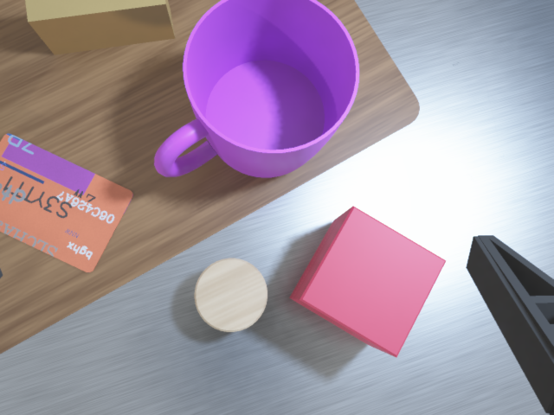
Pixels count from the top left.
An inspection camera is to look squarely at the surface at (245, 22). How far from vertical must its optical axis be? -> Approximately 87°.
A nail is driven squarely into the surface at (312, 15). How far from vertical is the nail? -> Approximately 89°.
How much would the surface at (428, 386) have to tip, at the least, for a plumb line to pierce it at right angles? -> Approximately 0°.
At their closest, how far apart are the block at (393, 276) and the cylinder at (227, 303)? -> Approximately 0.014 m.
